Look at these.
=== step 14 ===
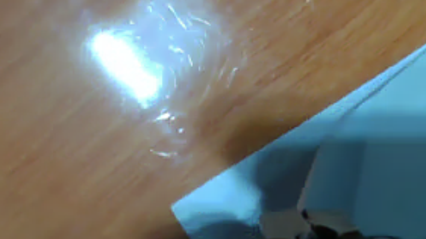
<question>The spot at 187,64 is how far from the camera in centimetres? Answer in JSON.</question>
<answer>{"value_cm": 29.5}</answer>
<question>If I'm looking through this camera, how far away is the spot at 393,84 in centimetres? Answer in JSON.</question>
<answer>{"value_cm": 29.6}</answer>
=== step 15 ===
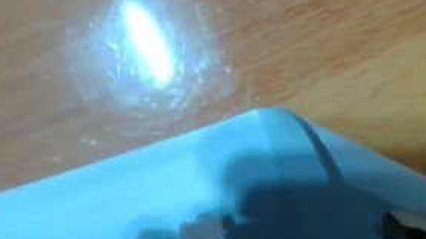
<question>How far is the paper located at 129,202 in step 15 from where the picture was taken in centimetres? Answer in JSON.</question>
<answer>{"value_cm": 28.9}</answer>
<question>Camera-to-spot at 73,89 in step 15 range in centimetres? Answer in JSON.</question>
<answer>{"value_cm": 28.8}</answer>
